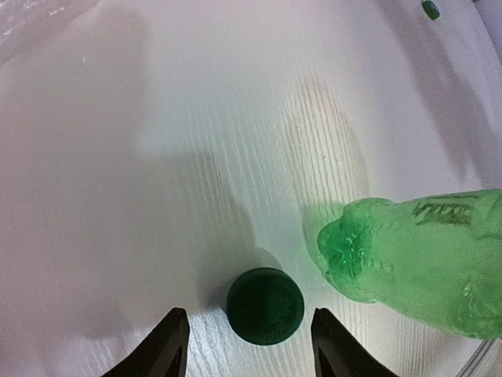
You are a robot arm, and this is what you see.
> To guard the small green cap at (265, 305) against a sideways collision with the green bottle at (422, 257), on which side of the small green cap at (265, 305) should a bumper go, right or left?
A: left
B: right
B: right
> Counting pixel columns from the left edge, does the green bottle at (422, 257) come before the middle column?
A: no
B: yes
A: no
